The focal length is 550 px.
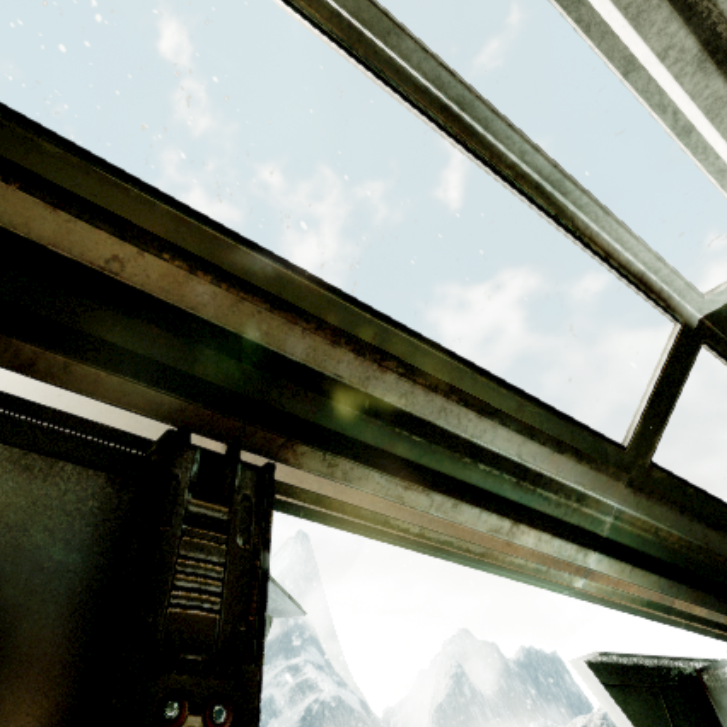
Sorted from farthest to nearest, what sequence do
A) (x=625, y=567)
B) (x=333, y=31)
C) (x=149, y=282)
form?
(x=625, y=567)
(x=333, y=31)
(x=149, y=282)

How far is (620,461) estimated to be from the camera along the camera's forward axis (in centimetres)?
238

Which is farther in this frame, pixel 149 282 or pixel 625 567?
pixel 625 567

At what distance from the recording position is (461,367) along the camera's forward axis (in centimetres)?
186

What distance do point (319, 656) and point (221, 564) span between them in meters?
66.0

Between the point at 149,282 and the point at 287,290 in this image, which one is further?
the point at 287,290

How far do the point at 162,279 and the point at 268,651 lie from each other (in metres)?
67.9

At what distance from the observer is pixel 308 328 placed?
5.11 feet

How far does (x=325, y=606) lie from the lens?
73663 mm

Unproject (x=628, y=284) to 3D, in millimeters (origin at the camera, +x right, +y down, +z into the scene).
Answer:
(1038, -315, 2194)

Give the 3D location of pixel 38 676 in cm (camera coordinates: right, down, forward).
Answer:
(-63, 60, 104)

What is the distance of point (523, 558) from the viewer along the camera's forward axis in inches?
86.8

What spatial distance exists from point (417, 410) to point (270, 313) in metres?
0.61

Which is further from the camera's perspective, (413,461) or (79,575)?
(413,461)

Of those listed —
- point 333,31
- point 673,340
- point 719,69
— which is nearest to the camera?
point 333,31

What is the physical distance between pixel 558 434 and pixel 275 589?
130 centimetres

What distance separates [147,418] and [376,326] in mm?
705

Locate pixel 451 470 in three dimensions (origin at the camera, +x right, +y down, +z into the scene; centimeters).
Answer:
(30, 37, 193)

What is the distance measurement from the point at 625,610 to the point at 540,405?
1.33 meters

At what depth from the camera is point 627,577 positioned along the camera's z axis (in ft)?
8.45

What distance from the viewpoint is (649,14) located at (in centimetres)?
147

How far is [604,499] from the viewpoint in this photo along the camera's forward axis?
2.38 metres

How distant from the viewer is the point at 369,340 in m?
1.67
